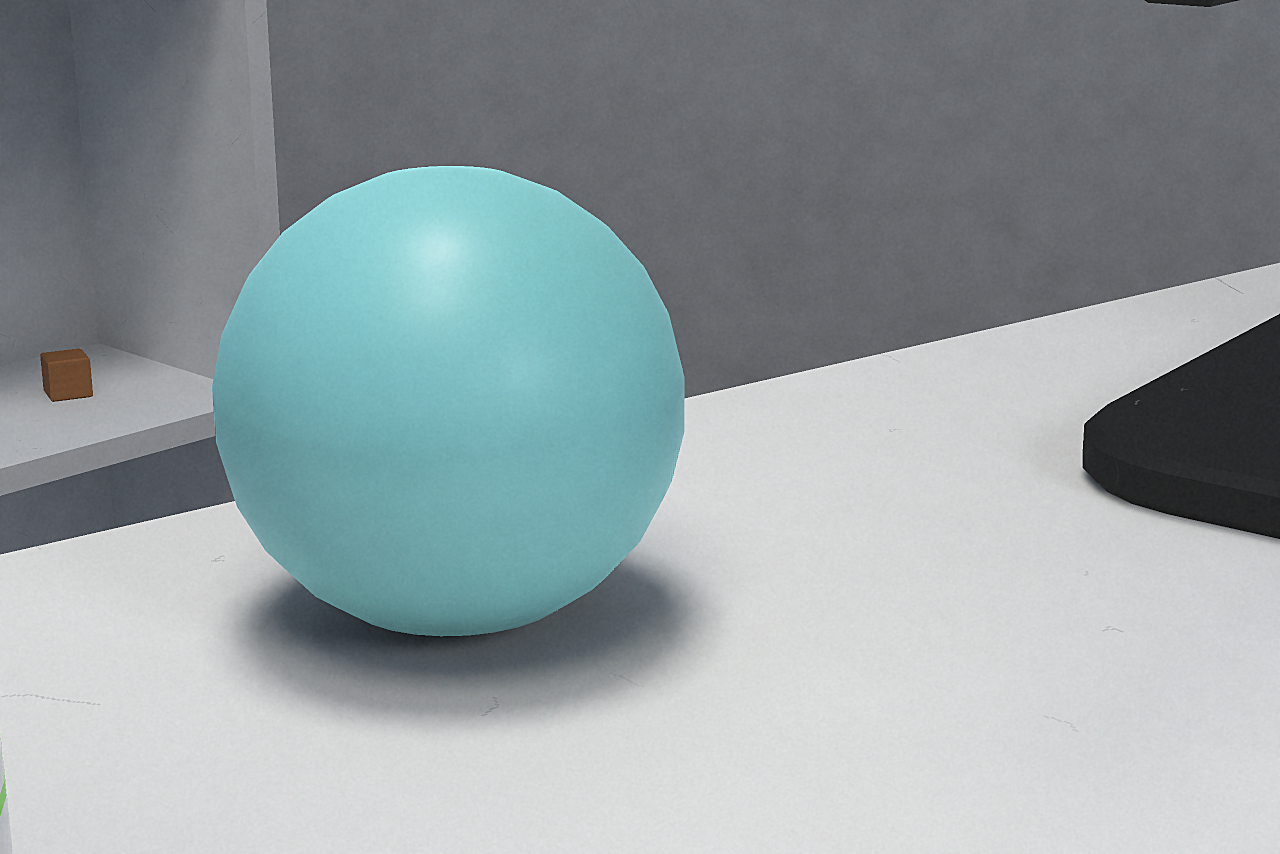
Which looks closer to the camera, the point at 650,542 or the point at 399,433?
the point at 399,433

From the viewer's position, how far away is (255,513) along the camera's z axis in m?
0.30

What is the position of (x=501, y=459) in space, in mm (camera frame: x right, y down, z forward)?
(-19, 4, 283)

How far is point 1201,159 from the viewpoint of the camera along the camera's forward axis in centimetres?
274.8

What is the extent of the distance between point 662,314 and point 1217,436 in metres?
0.12

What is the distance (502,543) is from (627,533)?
0.074ft

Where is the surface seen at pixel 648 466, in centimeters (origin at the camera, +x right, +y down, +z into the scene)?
(0.1, 0.6, 29.9)

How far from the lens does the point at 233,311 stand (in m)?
0.30

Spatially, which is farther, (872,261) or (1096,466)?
(872,261)

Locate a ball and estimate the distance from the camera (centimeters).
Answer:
(449, 401), 28.1 centimeters

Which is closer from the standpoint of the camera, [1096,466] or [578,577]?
[578,577]

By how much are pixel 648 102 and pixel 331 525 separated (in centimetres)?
245.0

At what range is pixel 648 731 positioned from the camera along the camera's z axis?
288 mm

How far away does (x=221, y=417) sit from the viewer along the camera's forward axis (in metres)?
0.30

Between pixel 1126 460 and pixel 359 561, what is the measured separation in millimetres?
148

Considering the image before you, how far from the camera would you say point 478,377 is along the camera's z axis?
0.923 feet

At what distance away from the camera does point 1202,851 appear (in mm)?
256

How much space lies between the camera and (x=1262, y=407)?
0.40 m
